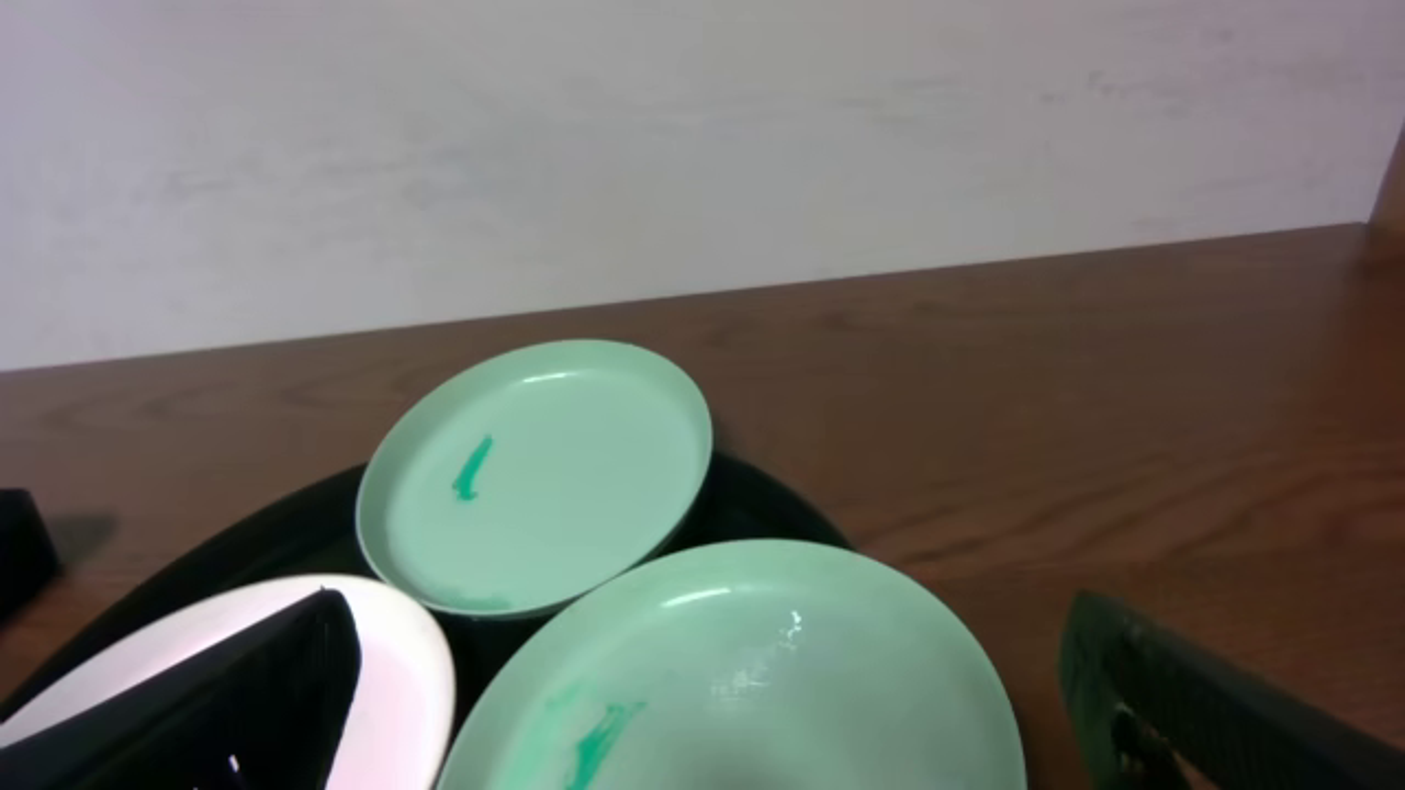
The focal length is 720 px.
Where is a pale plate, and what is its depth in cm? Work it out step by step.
Location: (538, 468)
Opposite edges: (367, 560), (699, 394)
Span in the image = sqrt((699 - 367)**2 + (560 - 394)**2) = 371 px
Actual span ~ 18.2 cm
Distance from the camera = focal length * actual span / span in the image = 720 * 18.2 / 371 = 35.3 cm
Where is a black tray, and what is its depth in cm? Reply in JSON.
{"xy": [295, 538], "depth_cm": 37.6}
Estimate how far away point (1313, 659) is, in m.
0.27
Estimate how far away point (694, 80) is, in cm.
52.7
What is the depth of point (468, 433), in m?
0.41
